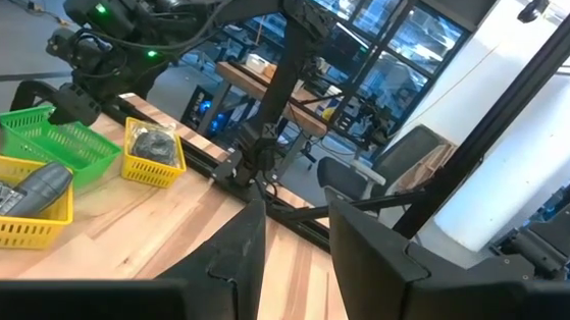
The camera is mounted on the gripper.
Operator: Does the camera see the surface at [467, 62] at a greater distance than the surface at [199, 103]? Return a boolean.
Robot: true
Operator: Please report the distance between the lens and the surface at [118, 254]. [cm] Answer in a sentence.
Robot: The depth of the surface at [118, 254] is 45cm.
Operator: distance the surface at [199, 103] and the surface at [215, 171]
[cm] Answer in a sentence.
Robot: The straight-line distance between the surface at [199, 103] and the surface at [215, 171] is 189cm.
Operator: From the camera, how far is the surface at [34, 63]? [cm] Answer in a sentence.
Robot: Seen from the camera, the surface at [34, 63] lies at a depth of 244cm.
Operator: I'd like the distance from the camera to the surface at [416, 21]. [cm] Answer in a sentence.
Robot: The distance between the lens and the surface at [416, 21] is 421cm.
